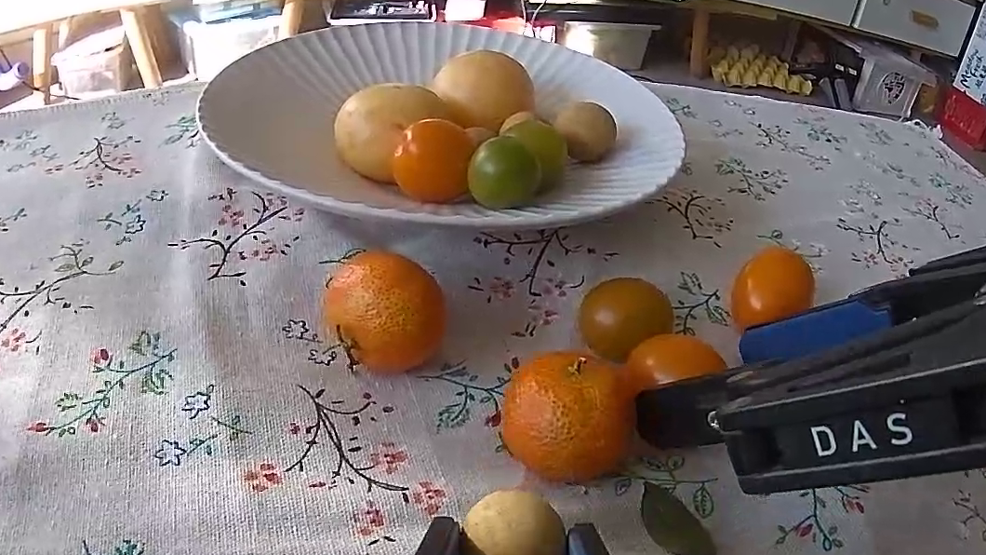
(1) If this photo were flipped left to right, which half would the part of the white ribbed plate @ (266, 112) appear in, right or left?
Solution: right
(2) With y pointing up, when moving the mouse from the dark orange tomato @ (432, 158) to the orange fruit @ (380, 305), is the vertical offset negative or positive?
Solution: negative
